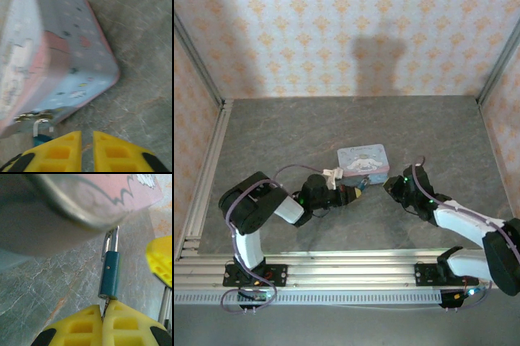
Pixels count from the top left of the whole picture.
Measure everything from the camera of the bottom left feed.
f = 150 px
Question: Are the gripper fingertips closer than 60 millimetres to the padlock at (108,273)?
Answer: yes

